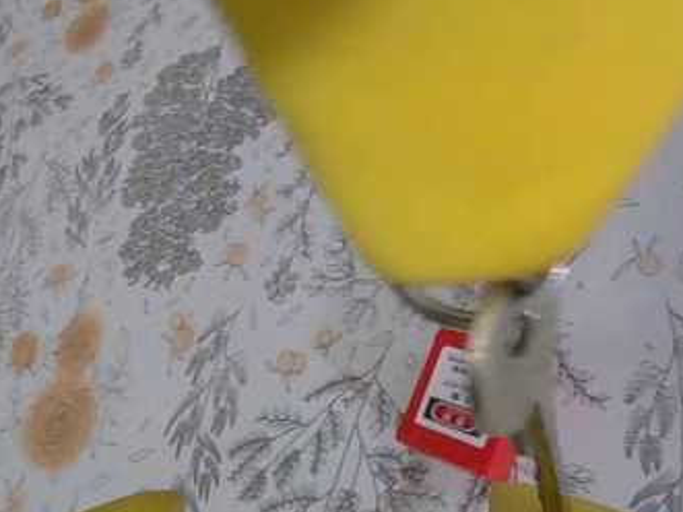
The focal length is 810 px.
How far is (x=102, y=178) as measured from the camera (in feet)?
1.52

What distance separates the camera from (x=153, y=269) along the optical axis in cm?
41.0

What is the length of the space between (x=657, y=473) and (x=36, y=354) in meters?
0.31

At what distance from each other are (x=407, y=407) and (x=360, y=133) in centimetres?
27.8

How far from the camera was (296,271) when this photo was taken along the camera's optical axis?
1.209 feet

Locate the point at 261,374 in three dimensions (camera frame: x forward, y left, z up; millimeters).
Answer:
(353, 36, -52)

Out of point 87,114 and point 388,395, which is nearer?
point 388,395

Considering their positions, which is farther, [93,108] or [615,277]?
[93,108]

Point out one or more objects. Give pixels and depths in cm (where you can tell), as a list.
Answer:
- flowered tabletop (166, 190): 43.3 cm
- key (510, 356)
- square red tag (454, 407): 28.5 cm

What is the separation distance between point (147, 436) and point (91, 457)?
0.03 meters

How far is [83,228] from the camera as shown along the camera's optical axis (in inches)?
17.68

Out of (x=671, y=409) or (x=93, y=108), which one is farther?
(x=93, y=108)

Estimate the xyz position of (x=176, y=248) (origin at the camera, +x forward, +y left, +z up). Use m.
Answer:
(0.410, 0.085, 0.004)

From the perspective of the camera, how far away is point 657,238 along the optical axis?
301 mm

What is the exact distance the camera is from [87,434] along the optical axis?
0.38 metres

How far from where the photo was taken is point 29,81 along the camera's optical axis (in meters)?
0.54

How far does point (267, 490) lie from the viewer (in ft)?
1.07

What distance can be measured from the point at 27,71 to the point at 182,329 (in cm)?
27.7
